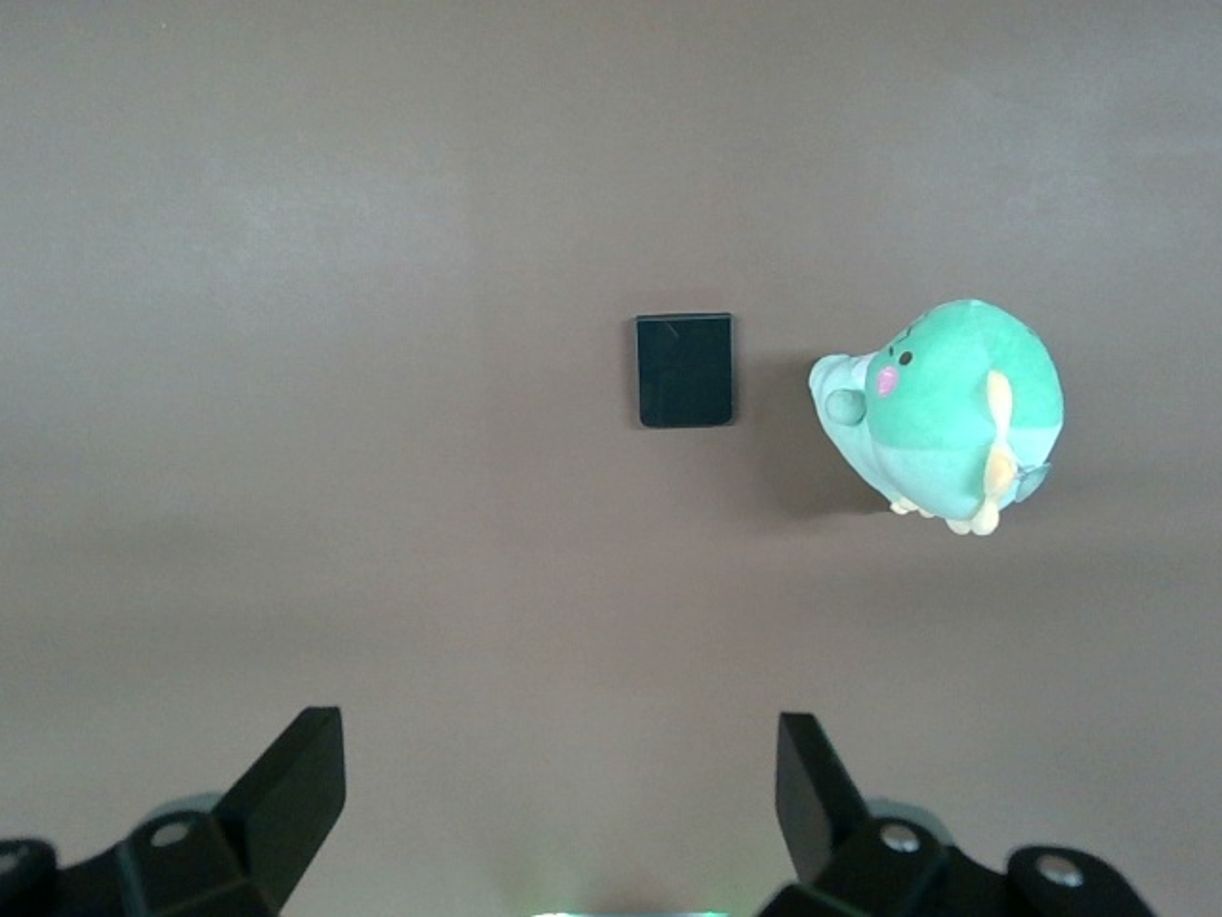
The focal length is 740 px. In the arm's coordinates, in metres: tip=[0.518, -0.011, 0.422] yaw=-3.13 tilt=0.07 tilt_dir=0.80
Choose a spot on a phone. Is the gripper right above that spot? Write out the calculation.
Phone: at (684, 371)
Where the gripper would land: (623, 448)
Gap right in the picture: about 0.048 m
Gap up in the picture: about 0.059 m
Picture right, in the arm's axes = (cos(yaw), sin(yaw)) = (cos(-3.13), sin(-3.13)) = (-1.000, -0.012)
Picture up, in the arm's axes = (-sin(yaw), cos(yaw)) = (0.012, -1.000)
Move = gap right * picture right + gap up * picture up = 0.048 * (-1.000, -0.012) + 0.059 * (0.012, -1.000) = (-0.047, -0.060) m
Goal = tip + move = (0.518, -0.011) + (-0.047, -0.060) = (0.471, -0.071) m
Length of the move = sqrt((-0.047)^2 + (-0.060)^2) = 0.076 m
Lined up (within 0.02 m)? 0.076 >= 0.02, so no
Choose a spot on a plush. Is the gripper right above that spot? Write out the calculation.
Plush: at (946, 411)
Where the gripper would land: (623, 448)
Gap right in the picture: about 0.180 m
Gap up in the picture: about 0.046 m
Picture right, in the arm's axes = (cos(yaw), sin(yaw)) = (cos(-3.13), sin(-3.13)) = (-1.000, -0.012)
Picture up, in the arm's axes = (-sin(yaw), cos(yaw)) = (0.012, -1.000)
Move = gap right * picture right + gap up * picture up = 0.180 * (-1.000, -0.012) + 0.046 * (0.012, -1.000) = (-0.179, -0.048) m
Goal = tip + move = (0.518, -0.011) + (-0.179, -0.048) = (0.339, -0.059) m
Length of the move = sqrt((-0.179)^2 + (-0.048)^2) = 0.185 m
Lined up (within 0.02 m)? 0.185 >= 0.02, so no
